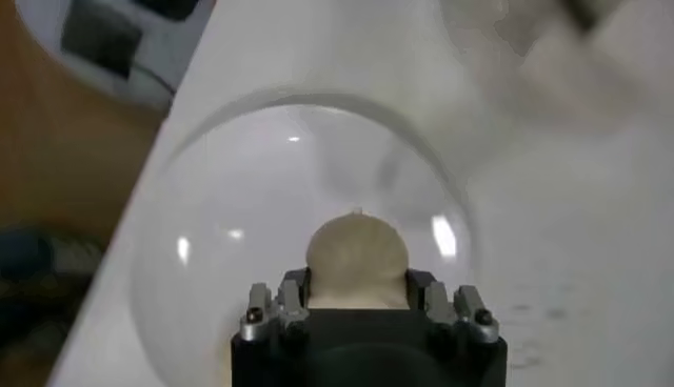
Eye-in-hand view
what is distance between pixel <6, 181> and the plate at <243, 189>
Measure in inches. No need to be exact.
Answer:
Around 44 inches, point to point.
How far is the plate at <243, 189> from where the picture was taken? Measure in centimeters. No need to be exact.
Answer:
It's 35 centimeters away.
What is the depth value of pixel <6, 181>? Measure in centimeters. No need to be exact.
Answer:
Approximately 102 centimeters.
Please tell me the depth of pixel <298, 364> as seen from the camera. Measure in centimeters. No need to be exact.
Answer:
Looks like 13 centimeters.
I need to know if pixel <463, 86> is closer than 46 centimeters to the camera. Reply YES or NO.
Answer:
YES.
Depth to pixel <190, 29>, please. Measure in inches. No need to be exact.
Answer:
Roughly 31 inches.
